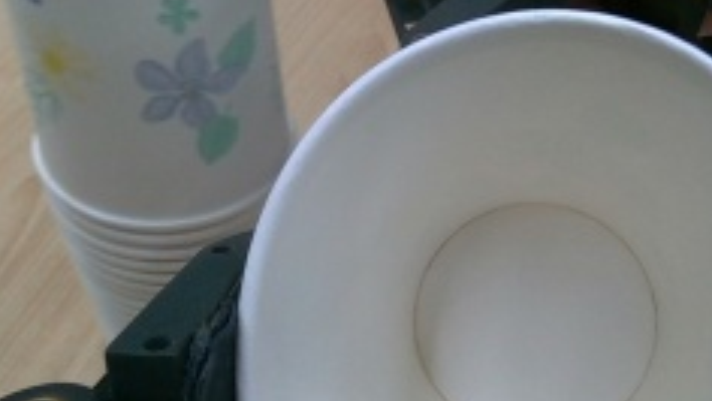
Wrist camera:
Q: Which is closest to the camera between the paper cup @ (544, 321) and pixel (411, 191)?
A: Pixel (411, 191).
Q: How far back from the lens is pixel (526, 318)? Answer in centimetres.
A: 12.3 cm.
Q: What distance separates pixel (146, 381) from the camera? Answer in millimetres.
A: 69 mm.
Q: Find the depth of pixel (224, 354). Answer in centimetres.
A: 7.7 cm.
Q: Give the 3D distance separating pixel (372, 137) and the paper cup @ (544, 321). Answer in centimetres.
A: 6.0 cm.
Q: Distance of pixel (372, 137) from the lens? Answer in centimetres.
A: 8.3 cm.
